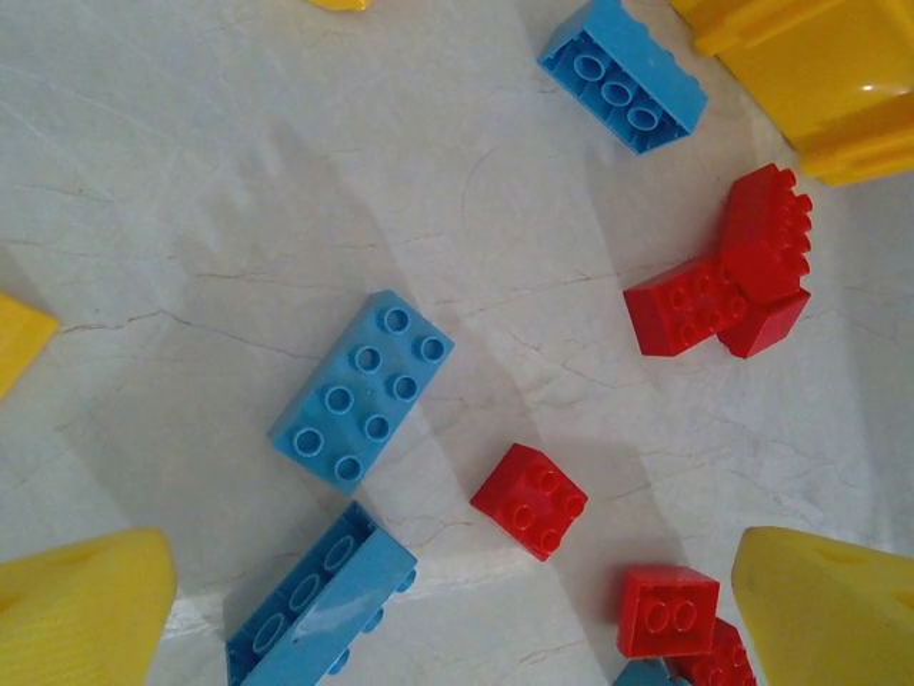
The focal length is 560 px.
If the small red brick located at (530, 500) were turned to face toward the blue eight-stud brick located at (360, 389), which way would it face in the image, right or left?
left
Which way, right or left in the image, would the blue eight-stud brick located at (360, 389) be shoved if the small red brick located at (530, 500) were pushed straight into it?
left
